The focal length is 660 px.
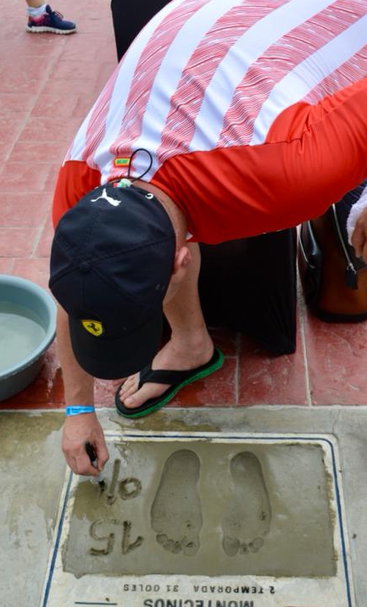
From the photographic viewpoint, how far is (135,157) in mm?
1326

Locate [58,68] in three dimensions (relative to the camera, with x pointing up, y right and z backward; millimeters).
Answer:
(1380, -736, -4004)

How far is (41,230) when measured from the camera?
110 inches

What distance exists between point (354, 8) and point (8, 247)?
1.66 metres

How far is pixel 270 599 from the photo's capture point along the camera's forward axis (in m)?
1.60

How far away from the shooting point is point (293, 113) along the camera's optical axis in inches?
53.1

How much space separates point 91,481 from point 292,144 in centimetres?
109

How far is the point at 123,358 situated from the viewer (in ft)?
4.31

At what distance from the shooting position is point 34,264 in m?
2.65

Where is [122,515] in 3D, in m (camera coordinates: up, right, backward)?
(-0.58, -0.17, -1.79)

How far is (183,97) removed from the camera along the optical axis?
53.8 inches

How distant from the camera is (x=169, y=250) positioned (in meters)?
1.26

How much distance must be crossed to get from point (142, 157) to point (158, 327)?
34 centimetres

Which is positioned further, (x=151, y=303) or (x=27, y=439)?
(x=27, y=439)

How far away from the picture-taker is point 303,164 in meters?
1.32

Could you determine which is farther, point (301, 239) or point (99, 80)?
point (99, 80)

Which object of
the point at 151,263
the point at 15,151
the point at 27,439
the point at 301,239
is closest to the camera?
the point at 151,263

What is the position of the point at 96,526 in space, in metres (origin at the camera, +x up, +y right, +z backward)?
(-0.60, -0.24, -1.77)

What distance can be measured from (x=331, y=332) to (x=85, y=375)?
102 cm

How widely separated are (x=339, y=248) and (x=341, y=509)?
2.68 feet

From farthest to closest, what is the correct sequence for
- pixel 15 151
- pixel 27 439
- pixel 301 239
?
pixel 15 151 → pixel 301 239 → pixel 27 439

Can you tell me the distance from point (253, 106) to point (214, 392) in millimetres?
1047

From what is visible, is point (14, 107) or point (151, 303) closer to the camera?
point (151, 303)
